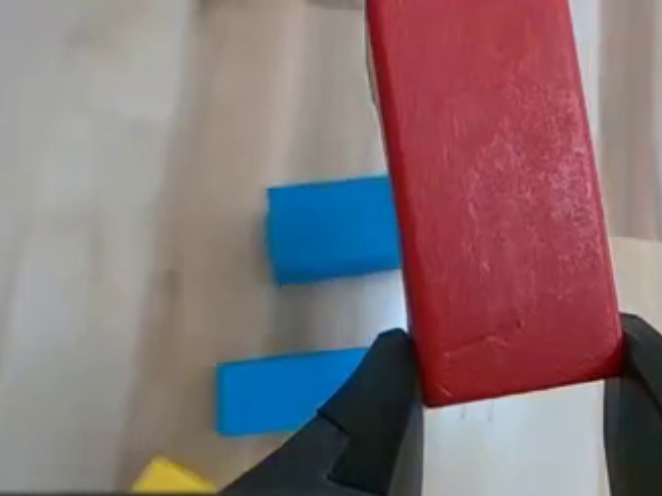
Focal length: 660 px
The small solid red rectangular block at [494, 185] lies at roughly 3.6 inches from the camera.
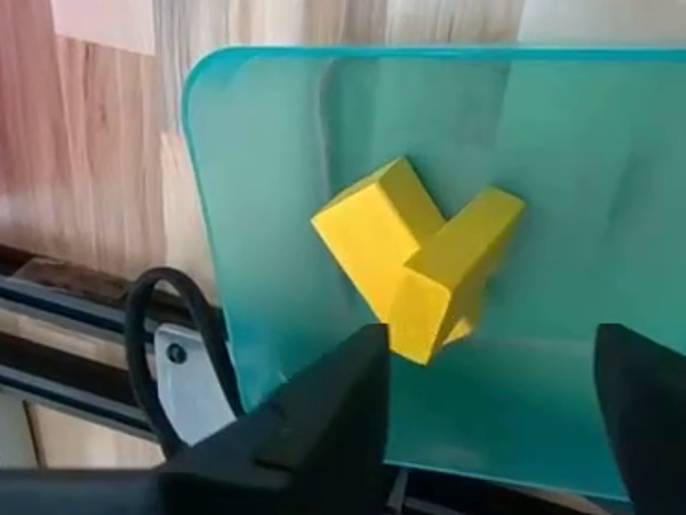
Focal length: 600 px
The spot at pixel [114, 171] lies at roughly 10.6 inches from the camera.
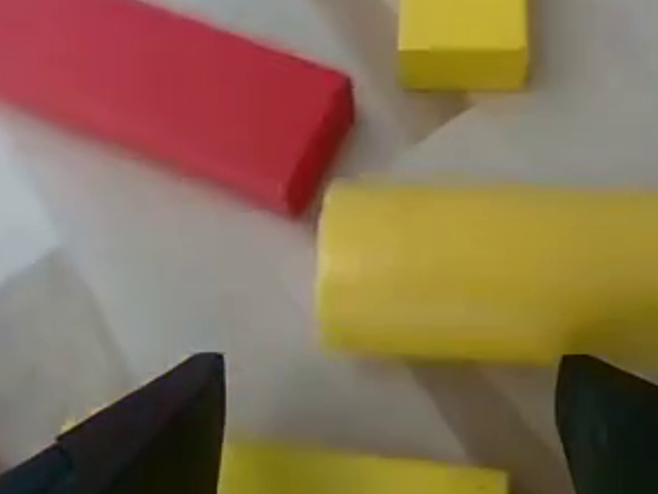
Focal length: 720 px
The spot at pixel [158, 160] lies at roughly 5.8 inches from the camera.
